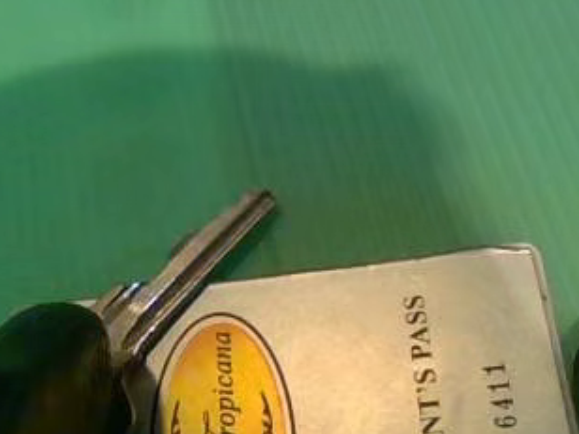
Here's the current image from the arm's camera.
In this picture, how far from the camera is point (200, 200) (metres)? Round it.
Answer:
0.12 m
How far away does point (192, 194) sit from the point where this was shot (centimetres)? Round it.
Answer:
12 cm
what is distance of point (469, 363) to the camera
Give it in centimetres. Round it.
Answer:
10 cm
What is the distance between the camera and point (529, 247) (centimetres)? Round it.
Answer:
10 cm
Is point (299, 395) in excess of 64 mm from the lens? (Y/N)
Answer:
Y
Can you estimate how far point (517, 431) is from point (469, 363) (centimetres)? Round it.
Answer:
1 cm
